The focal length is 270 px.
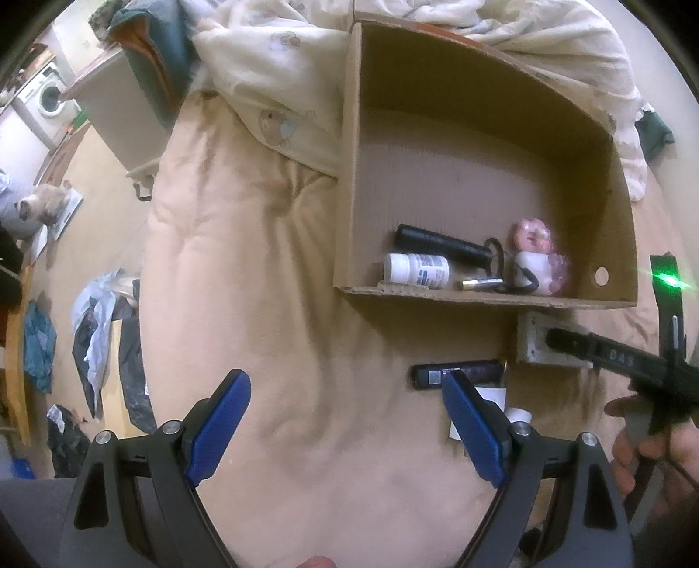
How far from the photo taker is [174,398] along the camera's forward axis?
0.178m

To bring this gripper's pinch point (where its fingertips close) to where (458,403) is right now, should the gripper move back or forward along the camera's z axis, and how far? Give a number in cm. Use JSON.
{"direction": "back", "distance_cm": 4.1}

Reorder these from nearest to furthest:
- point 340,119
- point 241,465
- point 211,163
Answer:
point 241,465 → point 340,119 → point 211,163

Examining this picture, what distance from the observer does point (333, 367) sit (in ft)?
0.637

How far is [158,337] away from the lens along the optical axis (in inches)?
7.53

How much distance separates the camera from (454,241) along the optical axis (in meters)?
0.208

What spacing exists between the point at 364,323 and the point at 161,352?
17.5 centimetres

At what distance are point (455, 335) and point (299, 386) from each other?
13.0 centimetres

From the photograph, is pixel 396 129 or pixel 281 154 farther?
pixel 281 154

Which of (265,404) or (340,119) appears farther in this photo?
(340,119)

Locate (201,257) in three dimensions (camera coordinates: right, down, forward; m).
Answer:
(-0.129, -0.036, 0.212)

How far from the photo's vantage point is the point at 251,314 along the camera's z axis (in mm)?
201

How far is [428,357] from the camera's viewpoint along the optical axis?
0.201 meters

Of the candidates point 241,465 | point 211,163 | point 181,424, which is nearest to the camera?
point 181,424

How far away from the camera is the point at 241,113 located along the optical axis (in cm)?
23.3

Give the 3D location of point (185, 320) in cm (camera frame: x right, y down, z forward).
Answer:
(-13.5, 2.0, 19.6)

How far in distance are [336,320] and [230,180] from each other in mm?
176

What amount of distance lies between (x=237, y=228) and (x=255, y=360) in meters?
0.116

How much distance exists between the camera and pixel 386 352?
0.200 metres

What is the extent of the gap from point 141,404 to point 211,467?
23.51 inches

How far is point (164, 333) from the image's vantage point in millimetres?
192

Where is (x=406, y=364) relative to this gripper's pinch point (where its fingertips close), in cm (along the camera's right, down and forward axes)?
(4.6, 1.7, 6.8)

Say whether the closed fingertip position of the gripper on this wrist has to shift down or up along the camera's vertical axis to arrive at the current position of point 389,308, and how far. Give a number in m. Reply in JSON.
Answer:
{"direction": "up", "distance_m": 0.026}

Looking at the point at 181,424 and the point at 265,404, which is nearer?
the point at 181,424

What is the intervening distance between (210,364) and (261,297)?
0.068 meters

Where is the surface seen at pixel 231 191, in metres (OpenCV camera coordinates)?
(-0.112, -0.103, 0.231)

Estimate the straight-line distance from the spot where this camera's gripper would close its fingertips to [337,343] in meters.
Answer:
0.069
